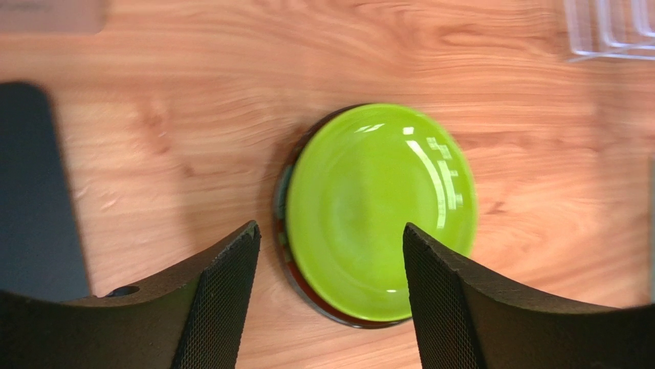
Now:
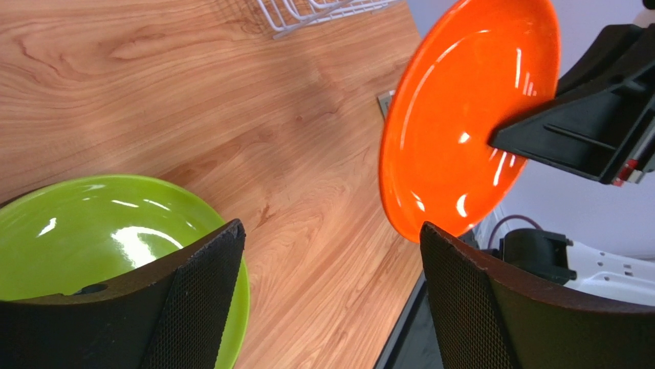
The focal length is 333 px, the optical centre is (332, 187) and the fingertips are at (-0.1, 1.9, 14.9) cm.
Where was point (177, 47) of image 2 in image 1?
[486, 45]
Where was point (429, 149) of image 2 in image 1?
out of view
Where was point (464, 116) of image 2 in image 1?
out of view
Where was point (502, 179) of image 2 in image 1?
out of view
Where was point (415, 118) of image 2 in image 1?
out of view
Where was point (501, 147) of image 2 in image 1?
out of view
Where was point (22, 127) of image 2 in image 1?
[378, 66]
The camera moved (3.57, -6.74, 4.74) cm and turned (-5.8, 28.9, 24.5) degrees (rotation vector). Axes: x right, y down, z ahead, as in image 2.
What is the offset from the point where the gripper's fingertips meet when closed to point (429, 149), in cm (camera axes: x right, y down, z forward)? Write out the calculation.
Same point in image 1: out of view, so can't triangulate
Estimated depth ~ 19.3 cm
Right of the camera = (x - centre x) * depth / focal length = (429 - 332) * 19.3 / 333 = 5.6 cm
Down from the camera = (y - centre y) * depth / focal length = (149 - 187) * 19.3 / 333 = -2.2 cm
Offset = (right, down, depth) - fingertips = (5.6, -2.2, 19.3) - (-0.1, 1.9, 14.9) = (5.7, -4.1, 4.4) cm
Would the fingertips close on that exact spot? no
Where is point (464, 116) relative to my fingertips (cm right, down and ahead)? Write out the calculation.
Same point in image 1: out of view, so can't triangulate
Estimated depth ~ 20.4 cm
Right of the camera = (x - centre x) * depth / focal length = (464 - 332) * 20.4 / 333 = 8.1 cm
Down from the camera = (y - centre y) * depth / focal length = (116 - 187) * 20.4 / 333 = -4.3 cm
Offset = (right, down, depth) - fingertips = (8.1, -4.3, 20.4) - (-0.1, 1.9, 14.9) = (8.2, -6.2, 5.5) cm
Would the fingertips close on that exact spot? no
